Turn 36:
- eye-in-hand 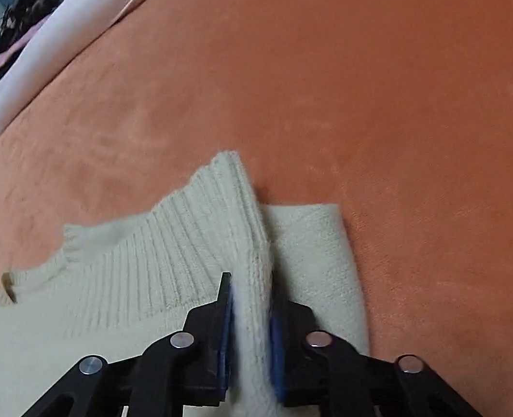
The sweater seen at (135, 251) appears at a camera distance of 6.5 inches.
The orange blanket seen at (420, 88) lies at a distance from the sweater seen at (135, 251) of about 8.0 inches.
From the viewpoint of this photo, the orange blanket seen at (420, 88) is 6.2 inches away.
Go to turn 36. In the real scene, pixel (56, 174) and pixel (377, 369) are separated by 14.7 inches, point to point.
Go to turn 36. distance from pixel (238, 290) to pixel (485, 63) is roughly 8.5 inches
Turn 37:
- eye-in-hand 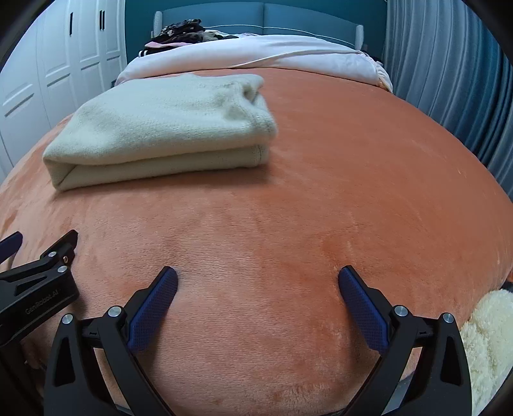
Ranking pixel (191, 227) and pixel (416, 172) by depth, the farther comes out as pixel (416, 172).
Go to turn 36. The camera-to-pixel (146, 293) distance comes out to 5.8 inches.
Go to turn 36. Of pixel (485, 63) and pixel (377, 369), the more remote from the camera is pixel (485, 63).
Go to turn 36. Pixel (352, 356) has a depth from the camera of 2.7 inches.
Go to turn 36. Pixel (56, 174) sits 11.9 inches from the camera.
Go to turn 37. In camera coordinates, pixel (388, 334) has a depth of 2.1 inches.
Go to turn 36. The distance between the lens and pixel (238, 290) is 4.0 inches.
